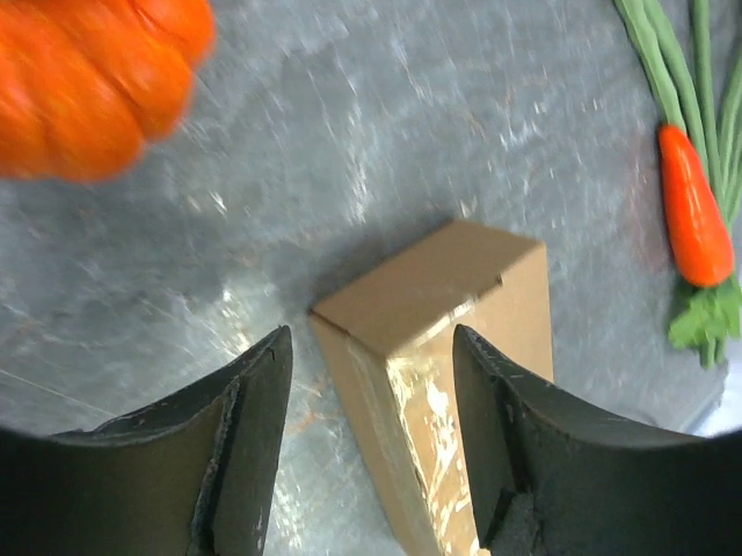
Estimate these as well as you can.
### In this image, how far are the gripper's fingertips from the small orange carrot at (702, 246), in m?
I estimate 0.363 metres.

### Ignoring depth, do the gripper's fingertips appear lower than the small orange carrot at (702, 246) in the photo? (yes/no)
Yes.

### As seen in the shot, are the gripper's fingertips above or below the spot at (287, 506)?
The gripper's fingertips appear above the spot at (287, 506) in the shot.

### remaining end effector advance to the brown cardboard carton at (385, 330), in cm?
Something like 1.1 centimetres.

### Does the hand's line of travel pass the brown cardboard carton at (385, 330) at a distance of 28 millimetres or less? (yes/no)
yes

